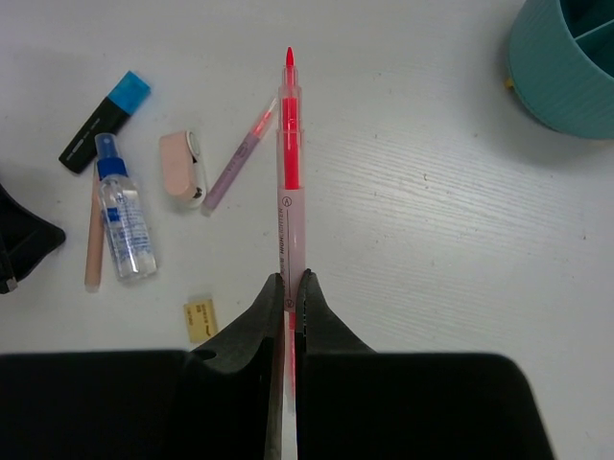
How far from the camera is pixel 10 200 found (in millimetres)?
271

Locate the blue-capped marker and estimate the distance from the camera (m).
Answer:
(104, 120), 0.337 m

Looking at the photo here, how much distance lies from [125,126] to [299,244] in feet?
0.948

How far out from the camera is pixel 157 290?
0.331 m

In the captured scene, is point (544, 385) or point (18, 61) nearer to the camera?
point (544, 385)

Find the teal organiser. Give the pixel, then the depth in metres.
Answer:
(567, 67), 0.251 metres

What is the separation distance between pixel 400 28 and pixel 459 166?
0.140 m

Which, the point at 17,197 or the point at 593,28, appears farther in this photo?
the point at 17,197

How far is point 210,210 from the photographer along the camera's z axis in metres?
0.336

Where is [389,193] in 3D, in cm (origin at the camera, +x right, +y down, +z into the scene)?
(6.9, -3.4, 32.9)

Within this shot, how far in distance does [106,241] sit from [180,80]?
6.42 inches

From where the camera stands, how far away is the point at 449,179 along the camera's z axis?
0.327 m

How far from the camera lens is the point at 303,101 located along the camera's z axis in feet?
1.126

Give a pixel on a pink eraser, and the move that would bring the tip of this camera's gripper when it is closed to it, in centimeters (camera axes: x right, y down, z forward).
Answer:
[181,167], offset (-9.7, -7.2, 15.6)

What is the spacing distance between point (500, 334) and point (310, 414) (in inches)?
12.94

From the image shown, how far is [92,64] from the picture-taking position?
35.9 cm

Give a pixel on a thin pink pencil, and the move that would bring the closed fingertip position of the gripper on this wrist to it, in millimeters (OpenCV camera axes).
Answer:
(235, 157), offset (-59, -85, 183)

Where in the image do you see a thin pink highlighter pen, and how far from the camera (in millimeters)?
(290, 182), 132 millimeters

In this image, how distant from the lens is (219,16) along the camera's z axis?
0.358 m

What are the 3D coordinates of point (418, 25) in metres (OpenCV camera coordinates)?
(0.101, -0.191, 0.345)

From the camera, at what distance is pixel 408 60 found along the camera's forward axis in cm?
34.2

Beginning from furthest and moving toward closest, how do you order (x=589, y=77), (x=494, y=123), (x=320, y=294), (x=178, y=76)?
1. (x=178, y=76)
2. (x=494, y=123)
3. (x=589, y=77)
4. (x=320, y=294)
